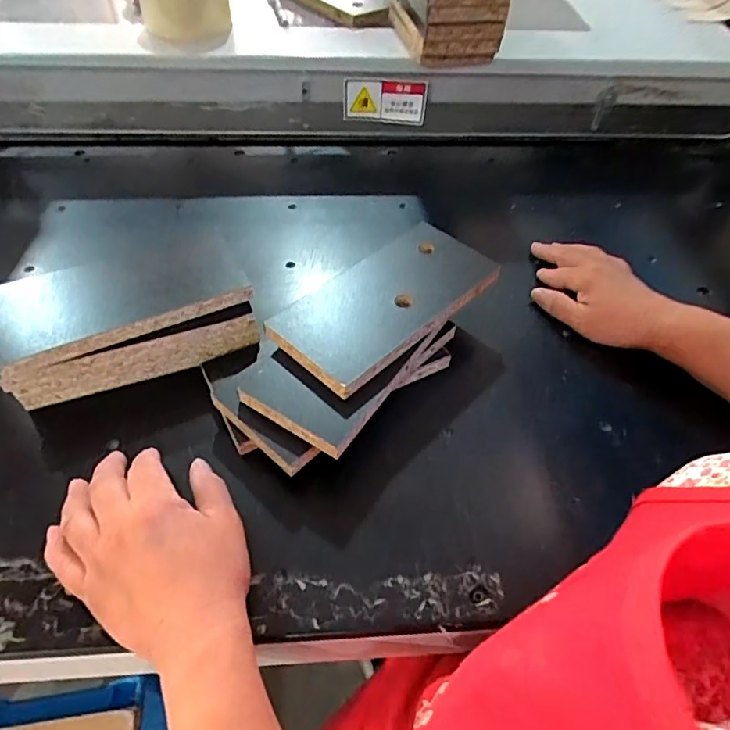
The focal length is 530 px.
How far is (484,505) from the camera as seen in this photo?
1.255ft

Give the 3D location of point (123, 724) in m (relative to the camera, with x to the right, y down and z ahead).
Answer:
(-0.228, 0.340, 0.498)

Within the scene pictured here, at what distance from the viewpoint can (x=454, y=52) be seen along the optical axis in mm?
649

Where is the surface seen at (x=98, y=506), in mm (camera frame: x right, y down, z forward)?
(-163, 87, 324)

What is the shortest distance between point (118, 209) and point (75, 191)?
13.1 cm

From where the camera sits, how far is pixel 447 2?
615mm

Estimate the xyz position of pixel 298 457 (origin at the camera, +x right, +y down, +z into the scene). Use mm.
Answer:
(-46, 64, 366)

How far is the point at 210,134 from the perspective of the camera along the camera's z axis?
0.67 m

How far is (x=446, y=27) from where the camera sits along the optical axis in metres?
0.62

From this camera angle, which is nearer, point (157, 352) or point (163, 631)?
point (163, 631)

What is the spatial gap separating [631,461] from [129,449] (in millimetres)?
382

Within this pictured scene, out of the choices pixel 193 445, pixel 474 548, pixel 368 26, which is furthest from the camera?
pixel 368 26

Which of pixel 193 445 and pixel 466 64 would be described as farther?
pixel 466 64

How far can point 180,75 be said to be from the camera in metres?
0.60

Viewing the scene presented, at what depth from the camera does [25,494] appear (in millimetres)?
378

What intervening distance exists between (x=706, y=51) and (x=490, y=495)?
1.04 metres

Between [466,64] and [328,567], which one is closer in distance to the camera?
[328,567]

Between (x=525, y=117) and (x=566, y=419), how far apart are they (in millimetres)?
495

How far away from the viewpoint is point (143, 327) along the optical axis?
0.41 meters

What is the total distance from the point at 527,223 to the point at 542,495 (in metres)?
0.39

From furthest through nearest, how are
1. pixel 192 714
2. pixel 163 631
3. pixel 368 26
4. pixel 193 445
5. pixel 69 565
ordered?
pixel 368 26
pixel 193 445
pixel 69 565
pixel 163 631
pixel 192 714

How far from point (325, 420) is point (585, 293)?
27.8cm

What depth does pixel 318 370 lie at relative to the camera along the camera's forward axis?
15.04 inches
